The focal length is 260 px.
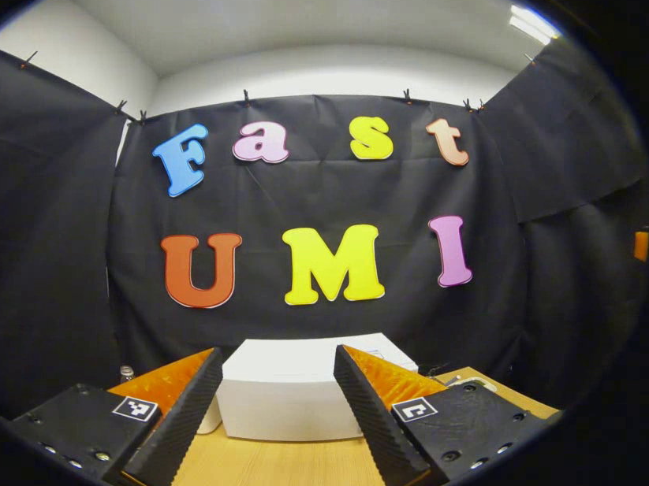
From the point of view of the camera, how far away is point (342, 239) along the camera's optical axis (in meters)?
0.876

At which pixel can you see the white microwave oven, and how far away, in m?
(286, 395), 0.388 m

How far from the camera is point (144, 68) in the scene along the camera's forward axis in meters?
1.147

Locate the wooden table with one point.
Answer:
(270,470)

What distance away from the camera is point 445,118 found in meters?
1.012

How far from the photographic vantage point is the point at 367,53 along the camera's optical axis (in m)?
1.342

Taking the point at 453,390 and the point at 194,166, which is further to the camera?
the point at 194,166

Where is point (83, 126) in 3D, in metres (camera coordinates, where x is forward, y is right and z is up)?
(0.541, -0.925, 0.538)

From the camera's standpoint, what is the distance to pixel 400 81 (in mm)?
1189

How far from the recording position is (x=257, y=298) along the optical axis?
801 mm

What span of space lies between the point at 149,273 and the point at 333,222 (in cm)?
70.4

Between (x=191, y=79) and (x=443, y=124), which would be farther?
(x=191, y=79)

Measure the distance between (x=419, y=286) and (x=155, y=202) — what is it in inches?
41.05

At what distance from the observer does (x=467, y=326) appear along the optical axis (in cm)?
80.3

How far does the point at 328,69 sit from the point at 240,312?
1.700 meters

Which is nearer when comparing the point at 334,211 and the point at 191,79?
the point at 334,211

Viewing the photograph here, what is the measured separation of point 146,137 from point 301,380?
1221mm

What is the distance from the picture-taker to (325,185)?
0.899 m

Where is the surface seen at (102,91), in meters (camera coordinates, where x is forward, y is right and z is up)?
(0.807, -1.312, 1.090)
